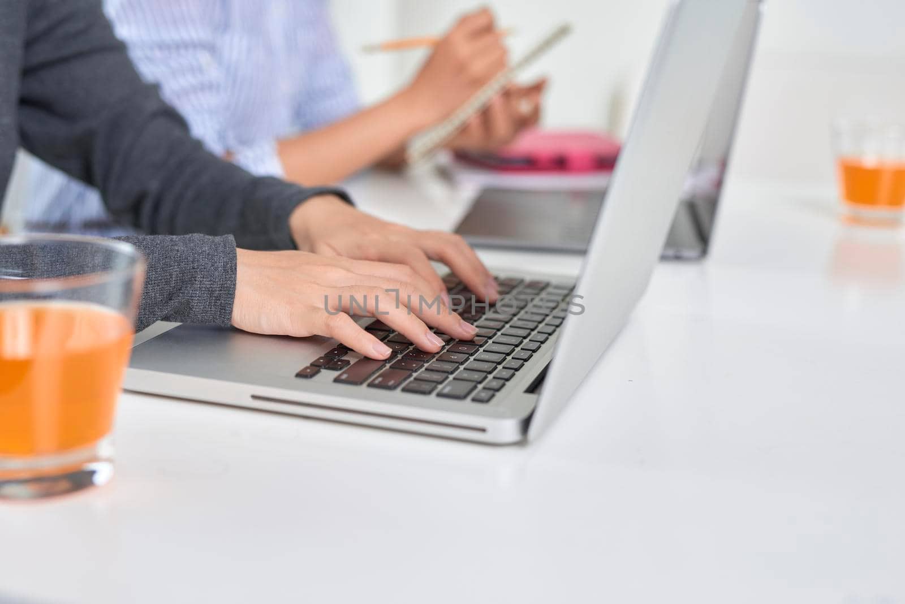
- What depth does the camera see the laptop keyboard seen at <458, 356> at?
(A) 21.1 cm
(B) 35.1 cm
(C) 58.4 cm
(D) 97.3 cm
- D
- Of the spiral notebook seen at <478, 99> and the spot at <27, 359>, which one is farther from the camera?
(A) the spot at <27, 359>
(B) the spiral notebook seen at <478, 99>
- B
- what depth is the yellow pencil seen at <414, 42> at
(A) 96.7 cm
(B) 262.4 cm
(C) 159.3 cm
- C
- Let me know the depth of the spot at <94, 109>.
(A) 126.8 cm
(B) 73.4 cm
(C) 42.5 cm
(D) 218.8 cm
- A
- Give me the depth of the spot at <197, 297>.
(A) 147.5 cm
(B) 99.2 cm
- B
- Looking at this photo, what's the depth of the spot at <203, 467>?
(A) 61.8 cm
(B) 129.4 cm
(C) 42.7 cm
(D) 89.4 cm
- D
